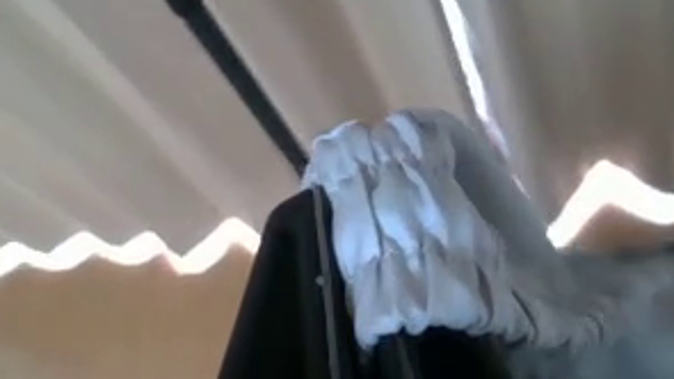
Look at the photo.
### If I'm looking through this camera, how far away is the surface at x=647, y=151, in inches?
42.1 in

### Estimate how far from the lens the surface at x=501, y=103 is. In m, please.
0.969 m

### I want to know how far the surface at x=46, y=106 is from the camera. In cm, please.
104.0 cm

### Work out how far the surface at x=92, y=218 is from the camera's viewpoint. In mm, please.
1357 mm

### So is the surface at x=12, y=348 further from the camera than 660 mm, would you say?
yes

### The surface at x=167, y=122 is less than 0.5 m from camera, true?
no

